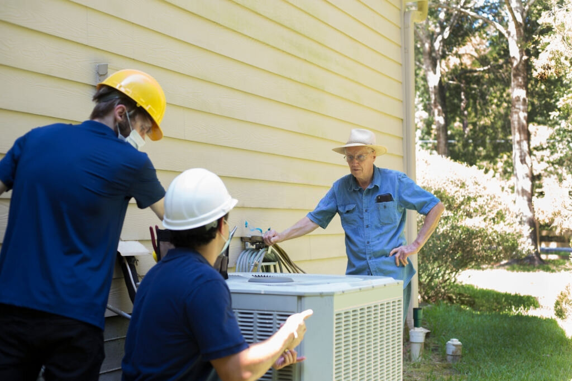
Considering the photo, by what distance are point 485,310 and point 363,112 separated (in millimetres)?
5397

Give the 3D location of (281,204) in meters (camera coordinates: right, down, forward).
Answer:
(-0.03, 0.10, 4.46)

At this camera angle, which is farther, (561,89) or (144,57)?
(561,89)

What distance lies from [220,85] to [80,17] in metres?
1.11

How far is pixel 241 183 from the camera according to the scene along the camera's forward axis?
13.0 ft

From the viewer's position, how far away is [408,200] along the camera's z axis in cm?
383

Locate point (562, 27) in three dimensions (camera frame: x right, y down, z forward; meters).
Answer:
(5.78, -3.40, 12.80)

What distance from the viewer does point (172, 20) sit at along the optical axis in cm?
344

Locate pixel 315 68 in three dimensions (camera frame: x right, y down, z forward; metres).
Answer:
(0.24, -0.99, 4.98)

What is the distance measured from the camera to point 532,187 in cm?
2059

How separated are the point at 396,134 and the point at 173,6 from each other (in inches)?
141

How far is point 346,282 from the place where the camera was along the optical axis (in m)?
2.54

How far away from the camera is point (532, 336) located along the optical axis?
689 cm

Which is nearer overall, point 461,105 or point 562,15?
point 562,15

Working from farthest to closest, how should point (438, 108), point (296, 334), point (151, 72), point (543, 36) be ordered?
point (438, 108) → point (543, 36) → point (151, 72) → point (296, 334)

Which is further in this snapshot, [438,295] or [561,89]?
[561,89]

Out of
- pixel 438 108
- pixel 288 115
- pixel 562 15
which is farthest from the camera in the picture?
pixel 438 108

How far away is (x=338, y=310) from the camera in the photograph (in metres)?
2.21

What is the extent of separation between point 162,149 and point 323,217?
1194 mm

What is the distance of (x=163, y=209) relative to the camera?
7.87ft

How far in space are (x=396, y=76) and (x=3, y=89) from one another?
187 inches

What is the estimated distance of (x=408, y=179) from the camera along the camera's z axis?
3.87 metres

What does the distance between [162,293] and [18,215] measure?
0.59 metres
